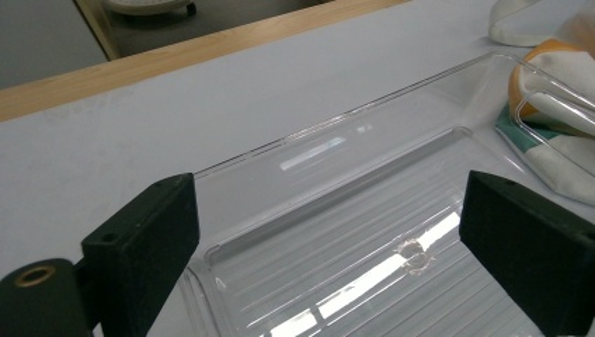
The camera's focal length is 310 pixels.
Query: How far is the spot at 442,136 from where the picture was taken in inches? Just the number.
Result: 11
Query: Compare the depth of the spot at 556,49 and the spot at 94,45. Which is farther?
Result: spot at 94,45
Query: If I'm looking through this camera, how far away is the spot at 350,150 in inches? Just the number.
Result: 10
Query: how far is the spot at 167,247 from the spot at 157,75 in real life
I need it in inches. Just the number.
Result: 14
Query: camera to the spot at 167,247 distance pls
I need it in inches. Just the number.
Result: 3
Query: What is the distance between the camera and the spot at 157,75 in inches? Just the number.
Result: 15
Query: How far into the scene is the spot at 547,18, counting from the camera in inches? Just the number.
Result: 16
